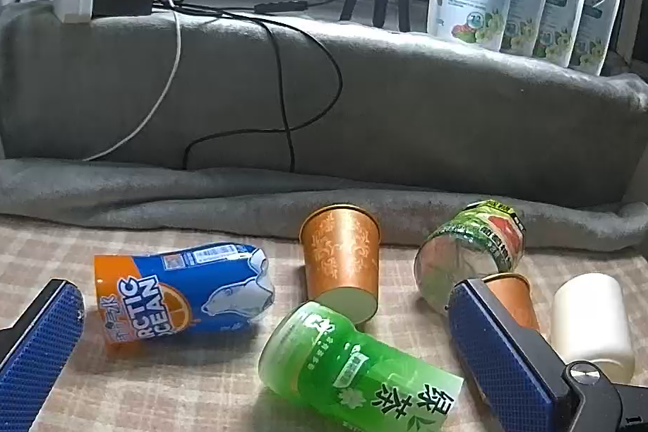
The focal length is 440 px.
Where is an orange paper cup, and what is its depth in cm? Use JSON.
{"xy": [339, 239], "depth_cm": 33.9}
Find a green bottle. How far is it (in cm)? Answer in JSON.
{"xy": [316, 360], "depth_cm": 23.1}
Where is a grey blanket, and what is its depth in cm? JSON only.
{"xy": [238, 200], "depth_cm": 42.5}
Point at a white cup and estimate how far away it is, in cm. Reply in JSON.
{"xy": [586, 319], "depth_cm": 24.9}
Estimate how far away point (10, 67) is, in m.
0.404
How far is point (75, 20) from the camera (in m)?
0.385
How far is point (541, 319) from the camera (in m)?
0.332
